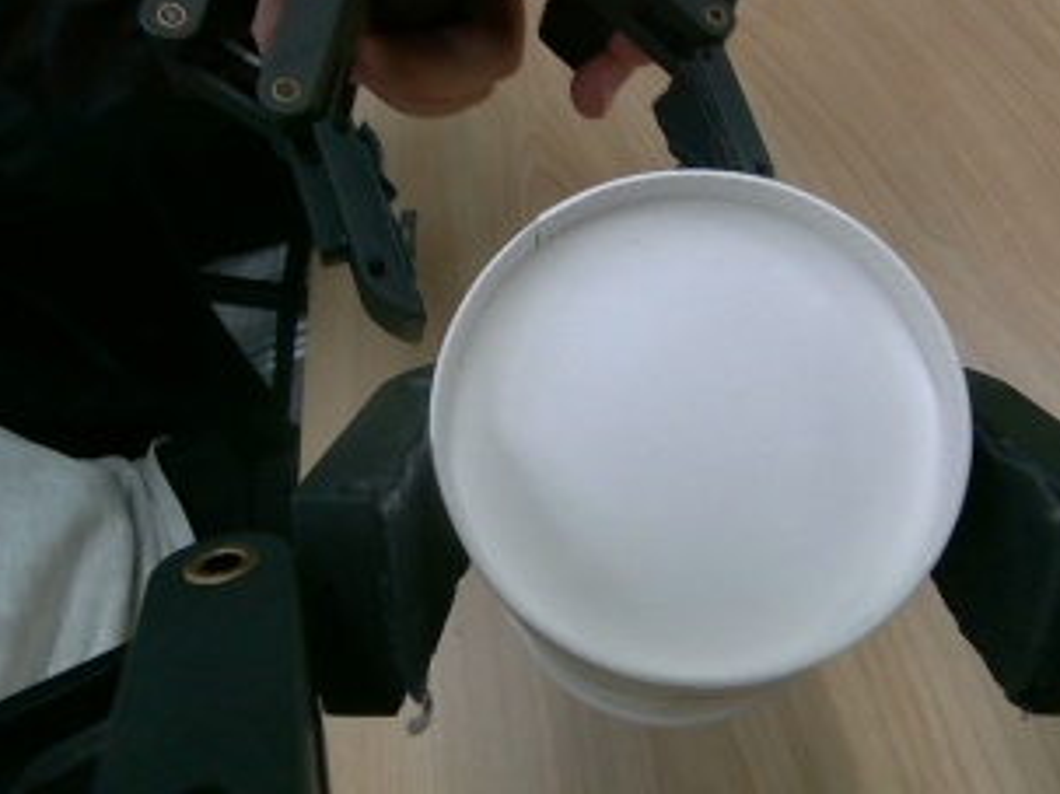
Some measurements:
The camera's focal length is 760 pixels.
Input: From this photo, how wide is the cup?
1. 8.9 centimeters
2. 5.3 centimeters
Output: 2
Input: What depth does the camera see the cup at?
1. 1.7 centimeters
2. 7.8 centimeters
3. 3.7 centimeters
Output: 2
